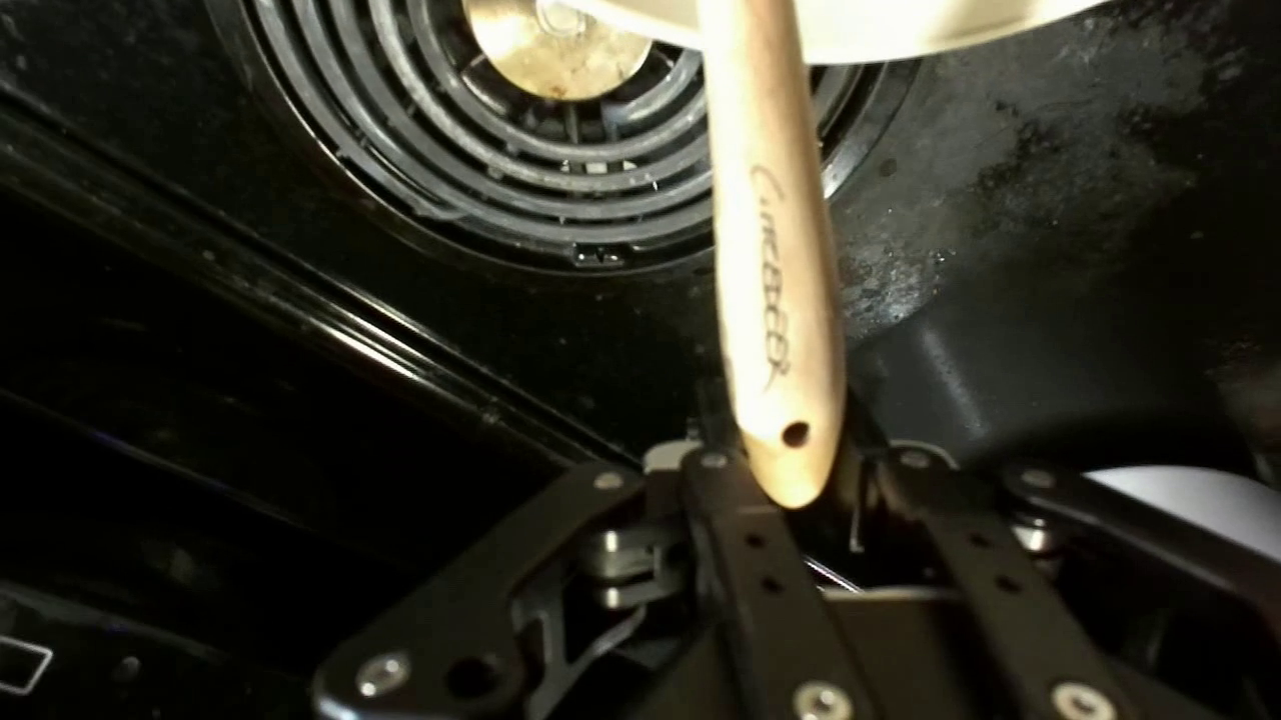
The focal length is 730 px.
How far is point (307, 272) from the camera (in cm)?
31.0
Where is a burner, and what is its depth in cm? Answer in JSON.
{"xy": [566, 181], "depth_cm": 26.7}
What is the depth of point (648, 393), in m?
0.362
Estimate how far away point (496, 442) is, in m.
0.356
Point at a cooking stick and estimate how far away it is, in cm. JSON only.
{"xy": [776, 253], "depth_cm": 13.6}
